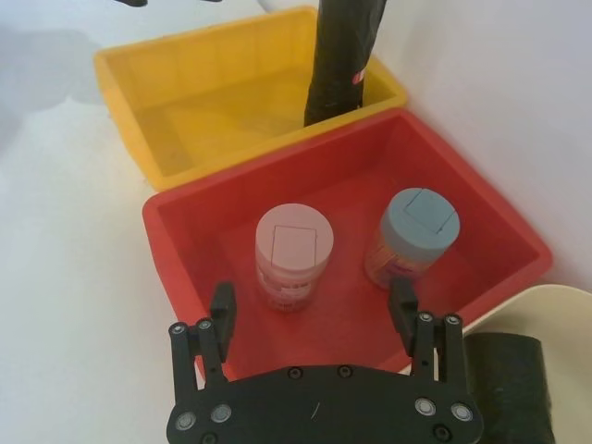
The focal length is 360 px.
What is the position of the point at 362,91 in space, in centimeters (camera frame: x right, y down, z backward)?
(5.6, -11.4, -31.7)

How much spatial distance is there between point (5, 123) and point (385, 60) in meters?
0.385

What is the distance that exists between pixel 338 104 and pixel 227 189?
125 millimetres

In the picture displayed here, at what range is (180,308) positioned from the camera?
0.691ft

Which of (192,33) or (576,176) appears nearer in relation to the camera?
(576,176)

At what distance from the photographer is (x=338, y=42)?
267 mm

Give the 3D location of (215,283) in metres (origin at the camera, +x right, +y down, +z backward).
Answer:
(-0.066, 0.049, -0.289)

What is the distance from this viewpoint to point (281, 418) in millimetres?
100

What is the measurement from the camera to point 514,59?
244 mm

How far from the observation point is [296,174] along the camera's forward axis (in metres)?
0.303

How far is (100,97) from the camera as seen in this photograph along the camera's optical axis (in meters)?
0.385

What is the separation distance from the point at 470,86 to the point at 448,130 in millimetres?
42

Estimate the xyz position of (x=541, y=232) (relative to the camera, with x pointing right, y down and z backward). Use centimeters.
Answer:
(18.3, 0.8, -27.0)

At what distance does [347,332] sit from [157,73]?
0.999ft

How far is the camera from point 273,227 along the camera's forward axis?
0.749 feet

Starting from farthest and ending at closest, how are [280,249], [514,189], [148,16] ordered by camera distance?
[148,16] → [514,189] → [280,249]

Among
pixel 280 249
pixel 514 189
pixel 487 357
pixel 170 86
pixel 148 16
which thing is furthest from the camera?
pixel 148 16

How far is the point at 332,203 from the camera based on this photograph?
1.107ft

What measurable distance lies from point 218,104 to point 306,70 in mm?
116

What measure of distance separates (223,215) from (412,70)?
21.1 centimetres

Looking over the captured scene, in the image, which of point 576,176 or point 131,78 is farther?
point 131,78

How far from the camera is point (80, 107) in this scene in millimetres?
377

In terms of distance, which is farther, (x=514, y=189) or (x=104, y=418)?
(x=514, y=189)
